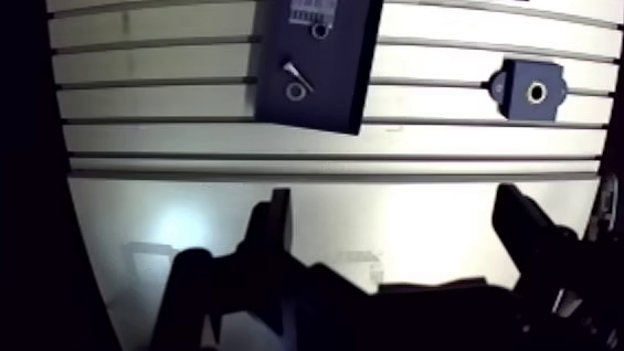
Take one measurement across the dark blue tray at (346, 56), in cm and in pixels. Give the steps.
True size ~ 12.7 cm
Edge pixels: (264, 30), (375, 46)
Apparent size = sqrt((375 - 264)**2 + (46 - 30)**2) = 112 px
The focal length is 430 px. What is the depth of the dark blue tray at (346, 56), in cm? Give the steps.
Depth = focal length * true size / apparent size = 430 * 12.7 / 112 = 48.8 cm
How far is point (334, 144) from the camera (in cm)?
53.3
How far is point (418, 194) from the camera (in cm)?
55.0
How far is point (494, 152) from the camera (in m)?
0.540
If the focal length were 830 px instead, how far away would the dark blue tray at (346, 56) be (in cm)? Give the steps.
Depth = focal length * true size / apparent size = 830 * 12.7 / 112 = 94.1 cm
